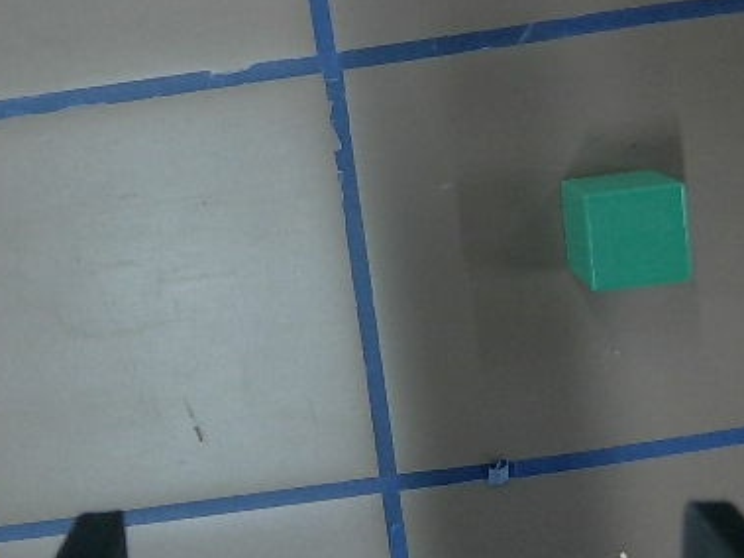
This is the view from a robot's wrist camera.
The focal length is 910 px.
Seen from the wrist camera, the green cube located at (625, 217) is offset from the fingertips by 129 mm to the right.
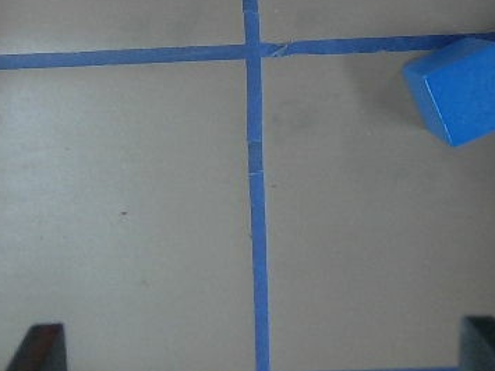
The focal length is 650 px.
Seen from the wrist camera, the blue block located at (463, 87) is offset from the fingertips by 137 mm to the right.
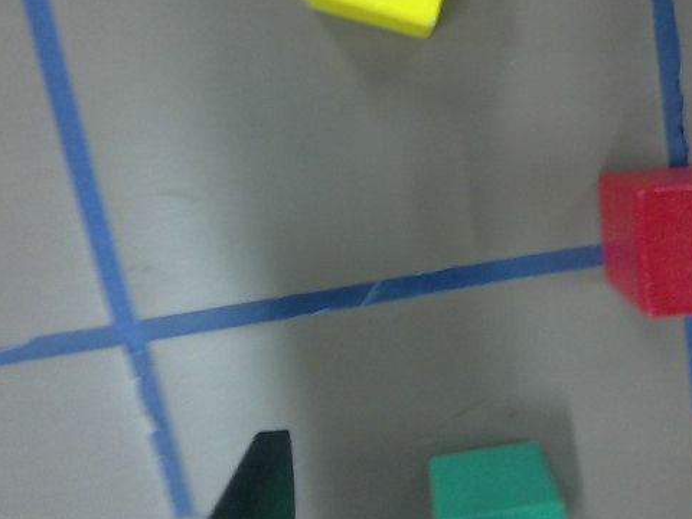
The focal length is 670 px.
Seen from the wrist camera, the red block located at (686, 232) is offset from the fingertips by 75 mm to the right.
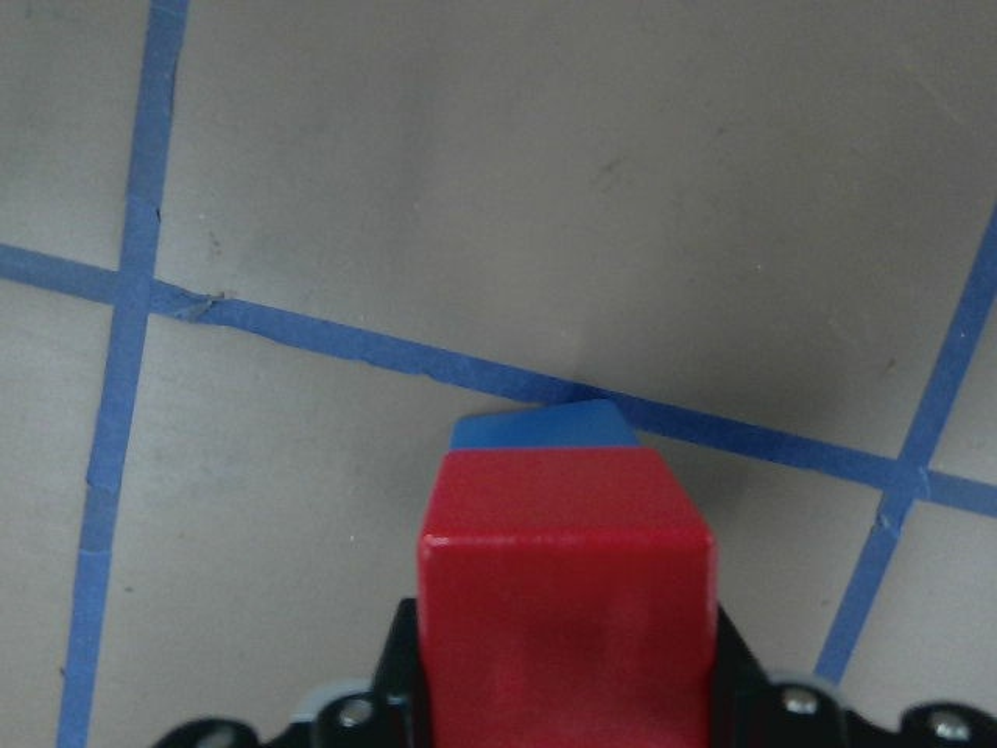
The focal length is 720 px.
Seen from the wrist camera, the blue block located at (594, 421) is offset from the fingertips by 13 mm to the right.
